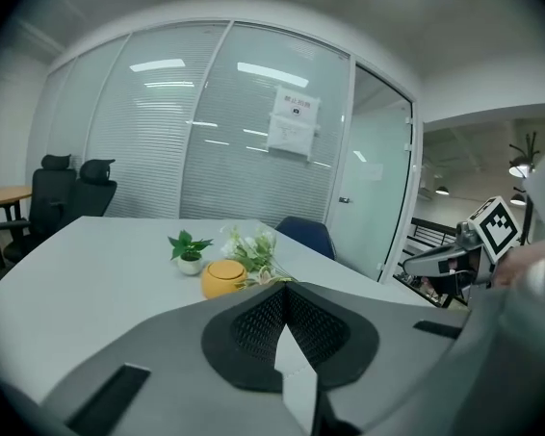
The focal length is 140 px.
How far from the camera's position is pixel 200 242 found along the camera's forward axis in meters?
0.346

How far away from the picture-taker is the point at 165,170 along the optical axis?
87.0 cm

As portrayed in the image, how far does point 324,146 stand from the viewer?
3.209 ft

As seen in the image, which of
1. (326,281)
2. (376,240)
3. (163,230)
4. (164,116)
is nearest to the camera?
(326,281)

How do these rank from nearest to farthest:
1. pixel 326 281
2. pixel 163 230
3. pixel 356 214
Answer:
pixel 326 281 < pixel 163 230 < pixel 356 214

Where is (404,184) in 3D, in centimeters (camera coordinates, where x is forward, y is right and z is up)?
(118.6, 141.7, 35.1)

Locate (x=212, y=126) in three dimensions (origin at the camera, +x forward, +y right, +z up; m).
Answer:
(0.850, -0.416, 0.611)

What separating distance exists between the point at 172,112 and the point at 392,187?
7.113 ft

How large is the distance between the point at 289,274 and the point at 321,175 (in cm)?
84.8

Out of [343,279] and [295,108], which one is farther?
[295,108]

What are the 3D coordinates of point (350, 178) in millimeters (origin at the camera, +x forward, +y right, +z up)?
(1840, 1090, 555)

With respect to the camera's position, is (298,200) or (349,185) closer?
(298,200)

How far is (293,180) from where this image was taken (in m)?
1.005

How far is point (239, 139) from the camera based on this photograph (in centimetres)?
89.3

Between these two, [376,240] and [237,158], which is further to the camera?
[376,240]

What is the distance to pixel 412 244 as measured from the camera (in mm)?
1324

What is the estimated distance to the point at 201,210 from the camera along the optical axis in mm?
968

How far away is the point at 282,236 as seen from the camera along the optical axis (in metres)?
0.744

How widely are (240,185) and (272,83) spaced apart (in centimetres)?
79.2

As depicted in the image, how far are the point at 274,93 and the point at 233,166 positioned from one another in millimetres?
607

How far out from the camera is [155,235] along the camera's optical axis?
0.483m

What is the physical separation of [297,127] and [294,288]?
1068 millimetres

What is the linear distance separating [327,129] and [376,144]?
1.053 meters
